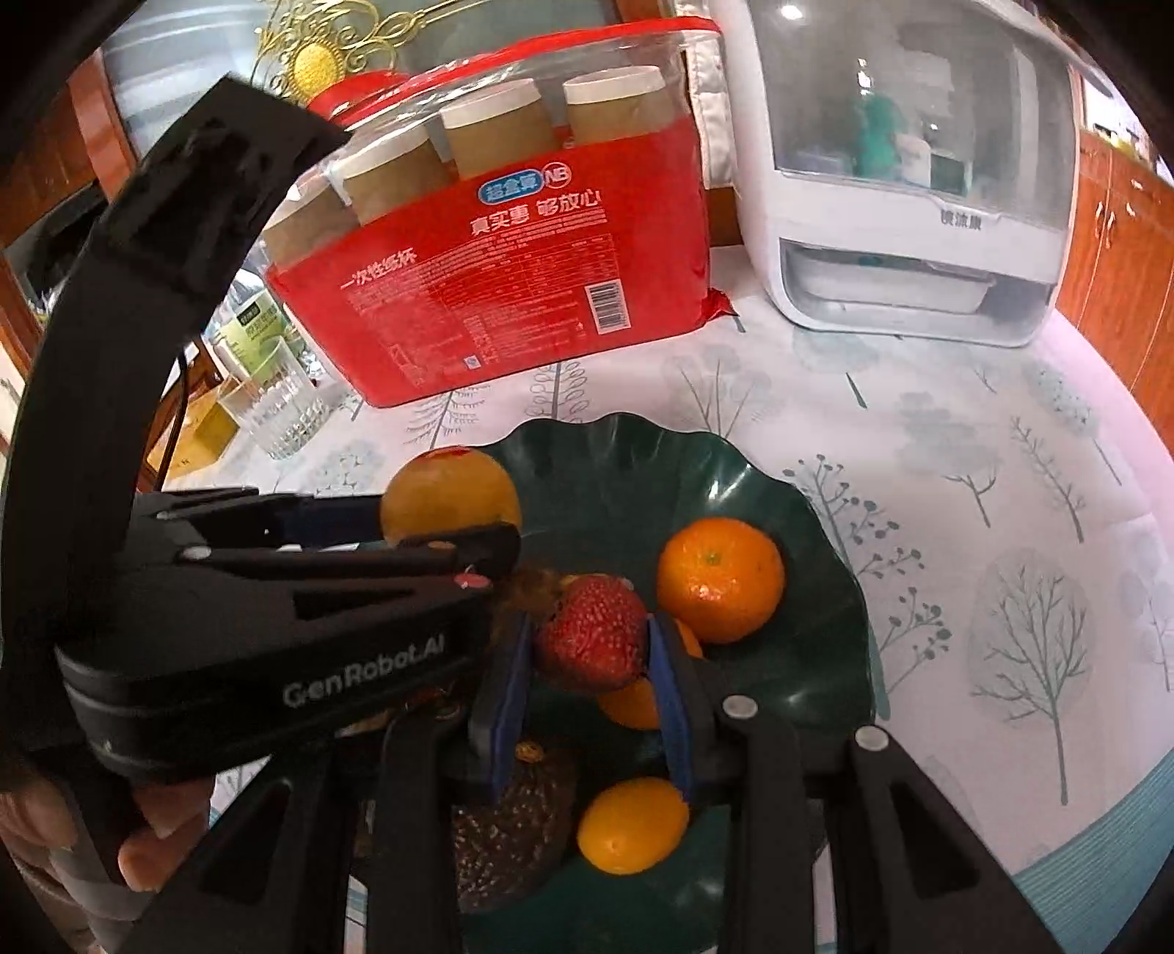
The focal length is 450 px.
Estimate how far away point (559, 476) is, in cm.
22.1
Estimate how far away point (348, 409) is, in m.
0.354
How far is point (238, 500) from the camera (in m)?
0.114
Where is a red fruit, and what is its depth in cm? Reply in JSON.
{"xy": [593, 635], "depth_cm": 10.3}
